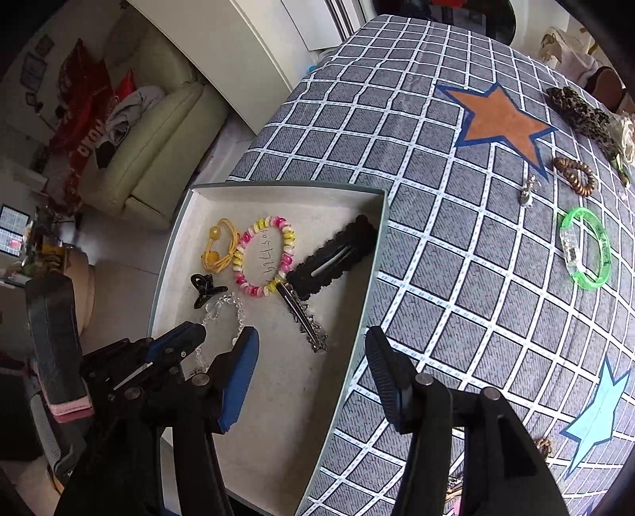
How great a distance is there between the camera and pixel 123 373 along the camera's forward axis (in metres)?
0.140

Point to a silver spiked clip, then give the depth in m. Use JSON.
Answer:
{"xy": [304, 318], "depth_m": 0.190}

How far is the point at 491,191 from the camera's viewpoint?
16.4 centimetres

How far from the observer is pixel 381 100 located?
216 mm

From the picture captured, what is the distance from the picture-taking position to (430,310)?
0.167 metres

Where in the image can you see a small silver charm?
[528, 193]

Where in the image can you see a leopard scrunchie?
(580, 113)

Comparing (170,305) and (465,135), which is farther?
(170,305)

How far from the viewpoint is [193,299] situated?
9.65 inches

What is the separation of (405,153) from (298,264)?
145 millimetres

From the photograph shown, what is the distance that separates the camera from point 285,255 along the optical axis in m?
0.203

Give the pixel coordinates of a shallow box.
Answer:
(378, 221)

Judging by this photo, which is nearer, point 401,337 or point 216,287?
point 401,337

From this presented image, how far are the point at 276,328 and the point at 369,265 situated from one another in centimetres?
9.3

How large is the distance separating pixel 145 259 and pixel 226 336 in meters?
1.309

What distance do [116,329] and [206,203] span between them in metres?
1.549

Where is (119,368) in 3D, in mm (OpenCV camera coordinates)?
(-153, 79, 139)

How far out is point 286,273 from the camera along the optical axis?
8.01 inches

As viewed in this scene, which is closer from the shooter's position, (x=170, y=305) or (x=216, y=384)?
(x=216, y=384)

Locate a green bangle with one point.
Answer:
(585,248)

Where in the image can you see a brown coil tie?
(576,175)

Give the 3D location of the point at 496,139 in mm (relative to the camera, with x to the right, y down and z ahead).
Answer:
(189, -134, 167)

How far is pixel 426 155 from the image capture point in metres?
0.191
